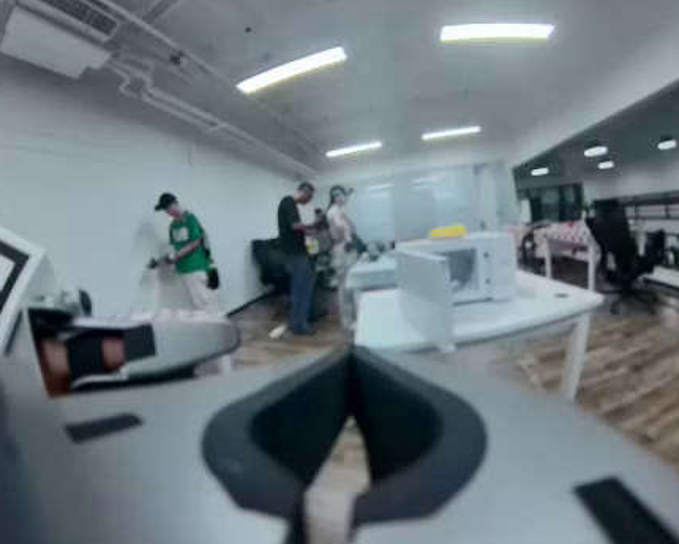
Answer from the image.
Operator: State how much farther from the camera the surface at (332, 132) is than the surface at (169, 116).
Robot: about 277 centimetres
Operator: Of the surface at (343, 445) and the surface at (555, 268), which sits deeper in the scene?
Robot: the surface at (555, 268)
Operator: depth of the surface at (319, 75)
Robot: about 310 centimetres
